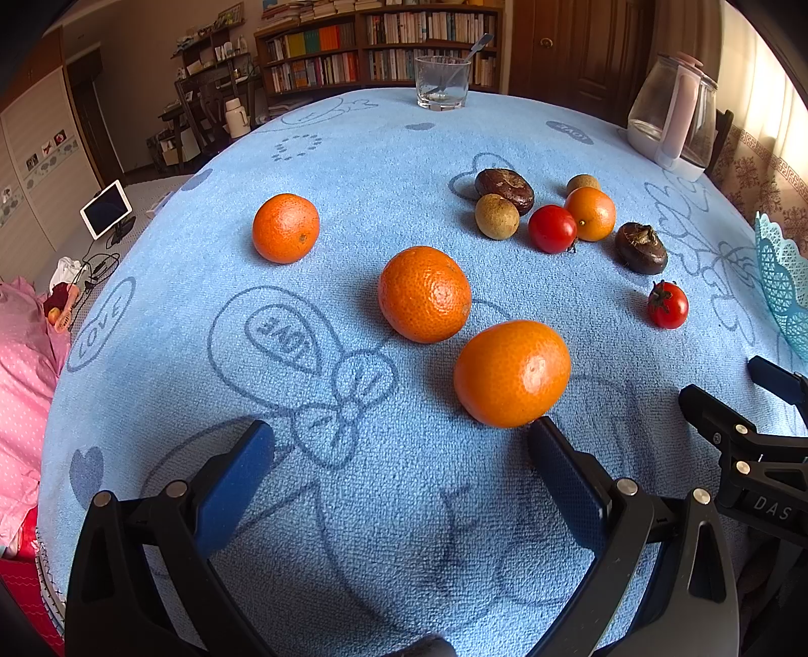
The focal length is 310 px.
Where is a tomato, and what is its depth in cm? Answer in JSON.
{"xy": [551, 227], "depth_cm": 15.3}
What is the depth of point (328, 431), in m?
0.109
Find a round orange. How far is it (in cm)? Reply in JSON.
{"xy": [424, 290], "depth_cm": 11.1}
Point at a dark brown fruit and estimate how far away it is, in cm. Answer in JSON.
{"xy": [506, 183], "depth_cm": 17.4}
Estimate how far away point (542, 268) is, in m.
0.158
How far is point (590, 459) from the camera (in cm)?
7.5
